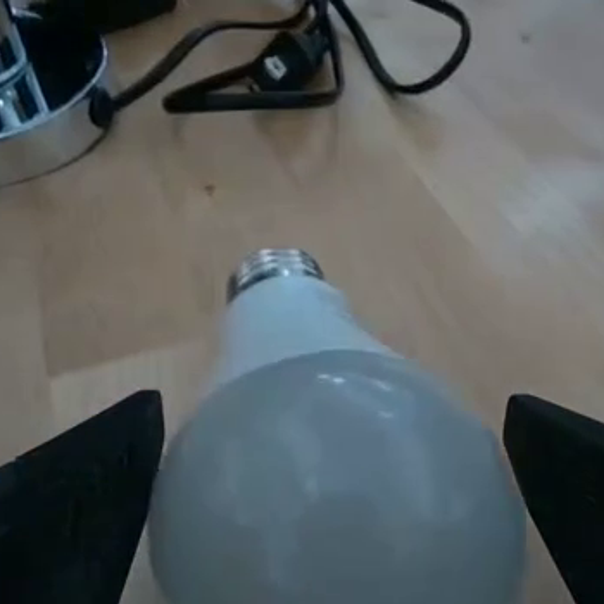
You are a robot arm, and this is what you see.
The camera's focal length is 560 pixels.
Prompt: How far should you strafe to line up with the bulb at (327, 461) in millimetres?
Response: left by 4

